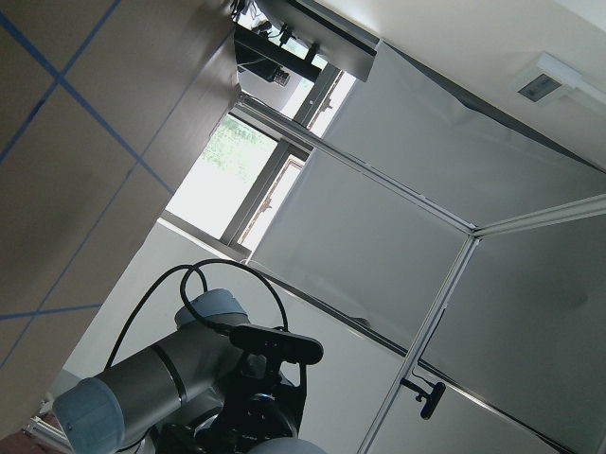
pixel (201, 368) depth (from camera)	53.3 cm
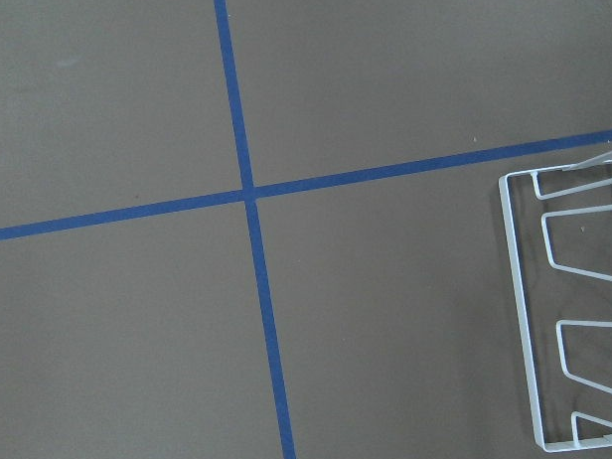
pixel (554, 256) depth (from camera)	39.1 cm
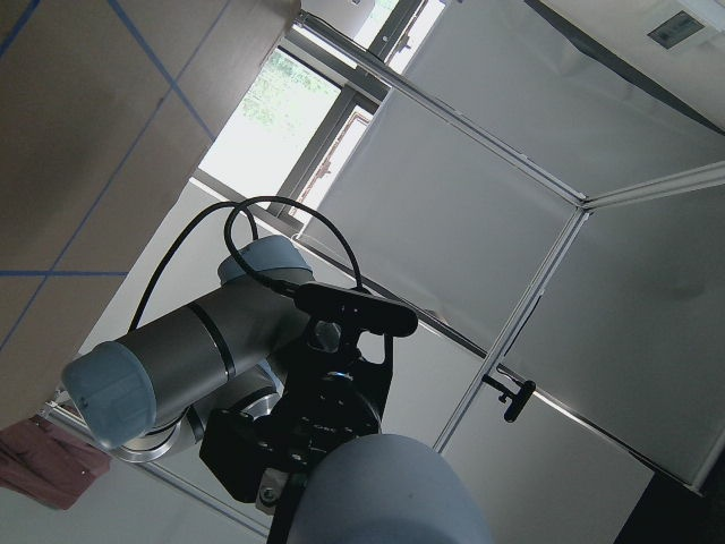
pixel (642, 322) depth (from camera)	269.2 cm
